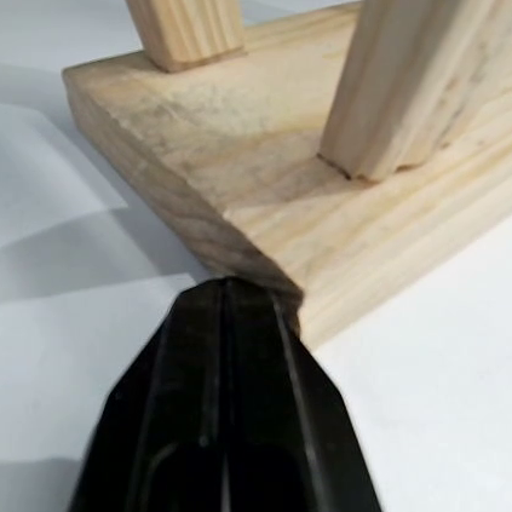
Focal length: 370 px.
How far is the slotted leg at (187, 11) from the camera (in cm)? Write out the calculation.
Physical size ≈ 4.2 cm
Edge pixels: (134, 22), (237, 1)
Size in the image = sqrt((237 - 134)^2 + (22 - 1)^2) = 105 px
Depth = focal length * physical size / size in the image = 370 * 4.2 / 105 = 14.8 cm
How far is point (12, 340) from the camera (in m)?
0.100
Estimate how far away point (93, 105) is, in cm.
13.8
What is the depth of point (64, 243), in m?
0.123
